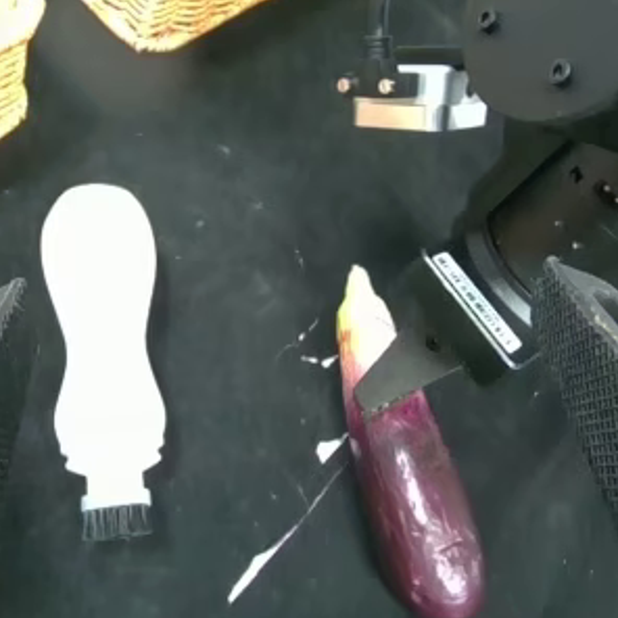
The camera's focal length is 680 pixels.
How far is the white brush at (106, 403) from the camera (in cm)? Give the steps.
Actual size ≈ 14.9 cm
Edge pixels: (95, 184), (114, 536)
Size in the image = √((114 - 95)² + (536 - 184)²) = 353 px
Distance = focal length × actual size / size in the image = 680 × 14.9 / 353 = 28.7 cm
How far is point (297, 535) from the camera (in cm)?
28.8
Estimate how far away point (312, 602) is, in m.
0.278
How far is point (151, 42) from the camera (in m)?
0.370
